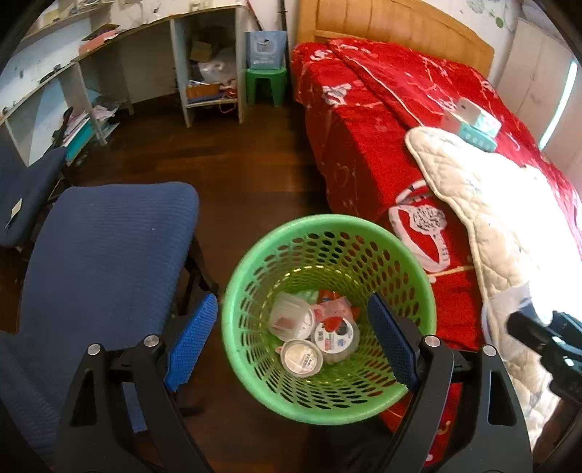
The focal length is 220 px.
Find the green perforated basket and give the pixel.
(x=240, y=291)
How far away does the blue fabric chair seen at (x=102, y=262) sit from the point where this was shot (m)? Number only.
0.253
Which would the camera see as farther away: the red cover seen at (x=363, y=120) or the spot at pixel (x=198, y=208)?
red cover seen at (x=363, y=120)
